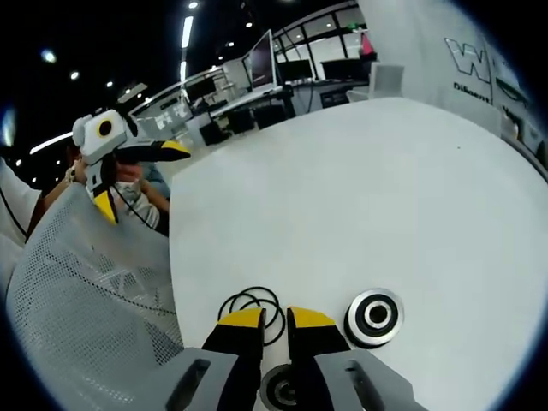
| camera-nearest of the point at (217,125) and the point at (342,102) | point at (342,102) |
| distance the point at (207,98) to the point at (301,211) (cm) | 386.4 |
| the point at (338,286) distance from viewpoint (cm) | 13.6 |
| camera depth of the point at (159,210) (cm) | 79.0 |
